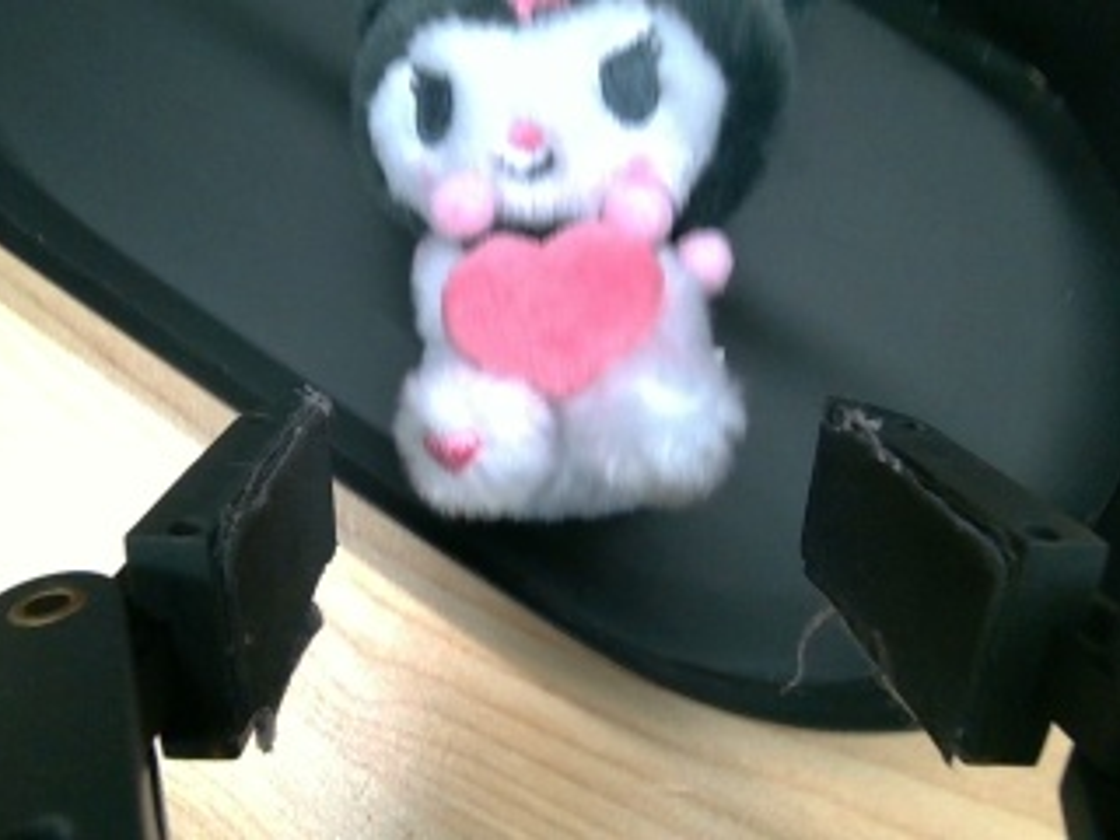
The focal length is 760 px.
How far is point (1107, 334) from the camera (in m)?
0.15
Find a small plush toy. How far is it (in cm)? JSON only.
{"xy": [565, 117], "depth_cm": 11.2}
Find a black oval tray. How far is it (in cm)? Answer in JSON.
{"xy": [988, 229], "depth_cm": 15.9}
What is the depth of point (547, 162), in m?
0.11
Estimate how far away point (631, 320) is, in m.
0.11
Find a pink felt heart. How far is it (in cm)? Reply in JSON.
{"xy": [551, 306], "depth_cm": 10.7}
